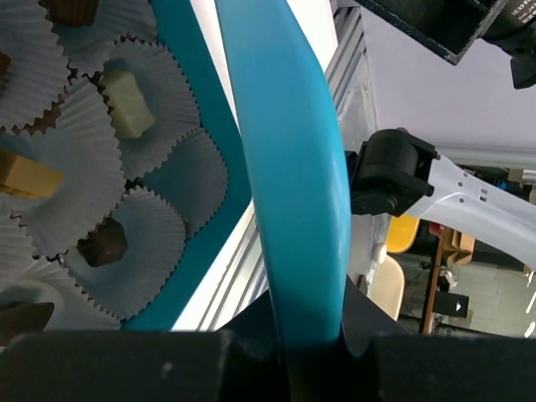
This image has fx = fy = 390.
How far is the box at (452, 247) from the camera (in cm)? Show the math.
Real size ≈ 23.3 cm
Endpoints: (442, 245), (472, 251)
Size in pixels = sqrt((472 - 442)^2 + (251 - 245)^2) = 31 px
Depth = focal length * real size / size in pixels = 390 * 23.3 / 31 = 293.1 cm
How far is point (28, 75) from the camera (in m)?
0.163
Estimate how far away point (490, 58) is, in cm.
61.6
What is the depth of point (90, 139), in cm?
18.9
